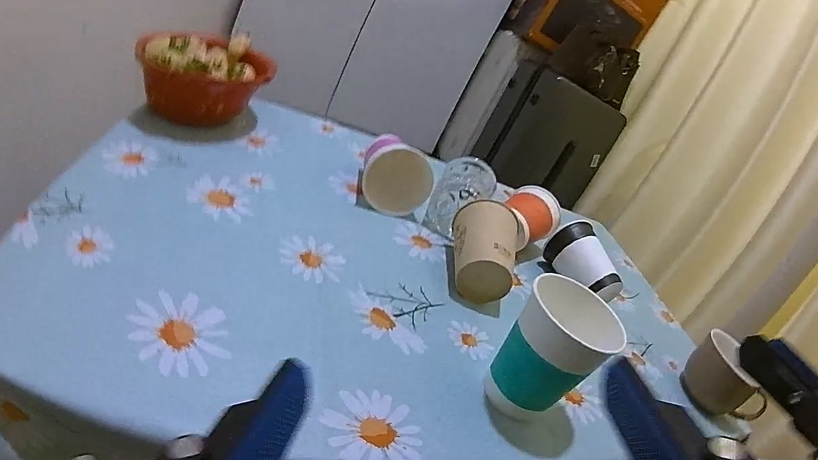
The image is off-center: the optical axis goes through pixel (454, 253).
[request] Compute the position of the beige mug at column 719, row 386 relative to the camera in meters. Axis convention: x right, y down, z forward.
[reply] (0.295, 0.151, 0.385)
[request] position of the teal-banded paper cup wrt camera, x right, y down, z forward, units meters?
[reply] (0.040, 0.083, 0.266)
